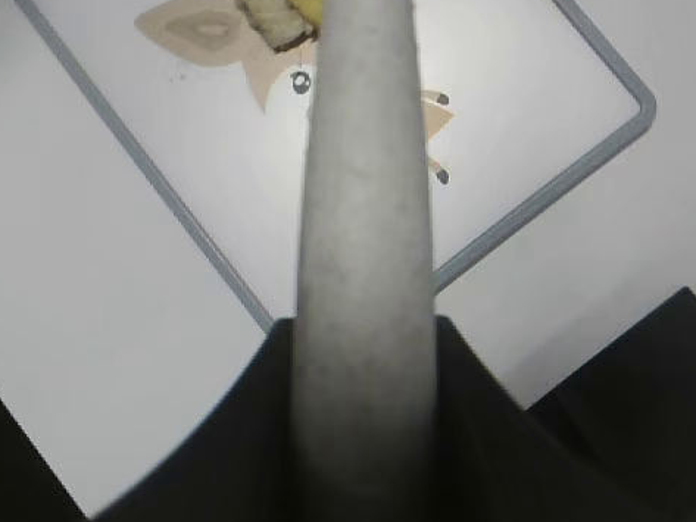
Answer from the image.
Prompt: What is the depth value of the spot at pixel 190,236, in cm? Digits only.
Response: 39.5

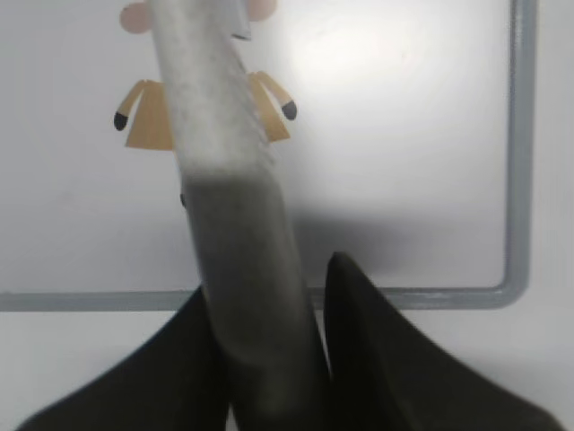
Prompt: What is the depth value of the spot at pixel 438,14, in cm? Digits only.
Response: 14.2

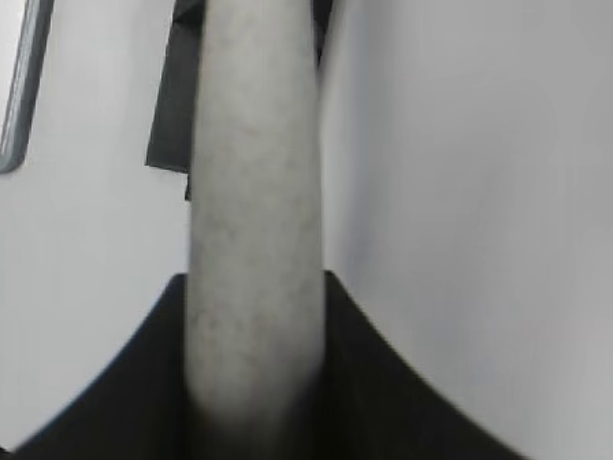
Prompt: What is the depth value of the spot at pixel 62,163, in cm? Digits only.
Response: 34.9

